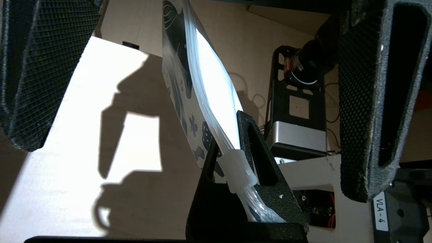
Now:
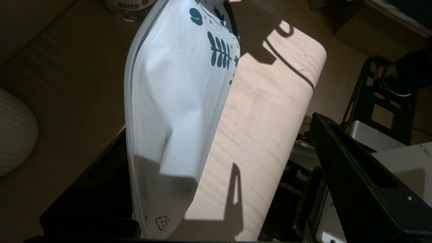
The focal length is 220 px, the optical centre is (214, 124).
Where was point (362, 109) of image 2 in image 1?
[280, 106]
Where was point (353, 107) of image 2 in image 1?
[271, 106]
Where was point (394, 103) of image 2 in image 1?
[306, 91]
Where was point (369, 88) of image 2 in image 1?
[281, 82]
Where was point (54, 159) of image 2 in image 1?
out of view
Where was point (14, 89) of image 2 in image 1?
out of view
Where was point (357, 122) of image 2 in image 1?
[277, 123]
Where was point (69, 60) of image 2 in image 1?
out of view
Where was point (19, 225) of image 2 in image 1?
out of view
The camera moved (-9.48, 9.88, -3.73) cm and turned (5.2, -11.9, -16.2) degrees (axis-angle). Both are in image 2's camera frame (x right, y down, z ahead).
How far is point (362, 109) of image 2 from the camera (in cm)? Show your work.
Same point in image 1: (280, 106)
Lens distortion: small
Corrected for the turn = (280, 106) rotated by (-5.2, 11.9, 16.2) degrees = (333, 153)
Disparity in y = 153 - 109 = 44 px
Pixels from centre = 153 - 124 = 29 px
Depth = (focal length * move down - pixels from centre * move ahead) / disparity = (220 * 9.88 - 29 * (-3.73)) / 44 = (2173.6 - (-108.17)) / 44 = 2281.77 / 44 = 51.9 cm
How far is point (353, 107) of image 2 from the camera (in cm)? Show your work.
Same point in image 1: (271, 106)
Lens distortion: small
Corrected for the turn = (271, 106) rotated by (-5.2, 11.9, 16.2) degrees = (323, 150)
Disparity in y = 150 - 107 = 43 px
Pixels from centre = 150 - 124 = 26 px
Depth = (focal length * move down - pixels from centre * move ahead) / disparity = (220 * 9.88 - 26 * (-3.73)) / 43 = (2173.6 - (-96.98)) / 43 = 2270.58 / 43 = 52.8 cm
